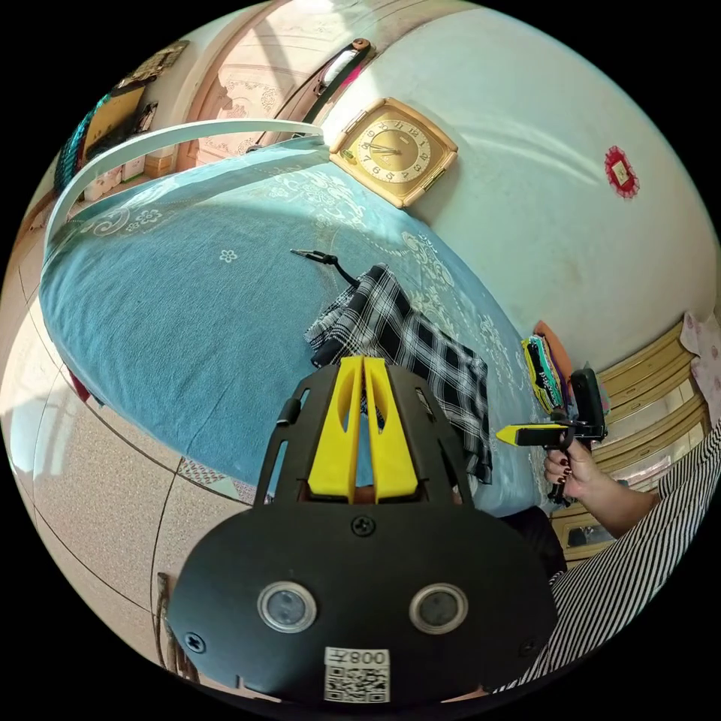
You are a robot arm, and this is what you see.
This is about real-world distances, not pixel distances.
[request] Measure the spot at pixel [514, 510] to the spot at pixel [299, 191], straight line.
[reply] 1.228 meters
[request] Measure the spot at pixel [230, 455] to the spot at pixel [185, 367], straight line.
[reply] 0.114 meters
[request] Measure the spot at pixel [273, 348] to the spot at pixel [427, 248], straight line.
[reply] 0.835 meters
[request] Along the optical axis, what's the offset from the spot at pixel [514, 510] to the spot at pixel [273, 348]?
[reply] -0.255 meters
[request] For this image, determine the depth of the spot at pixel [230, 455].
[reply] 0.203 meters
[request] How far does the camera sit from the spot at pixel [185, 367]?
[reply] 0.194 meters
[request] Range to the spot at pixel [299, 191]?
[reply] 0.469 meters
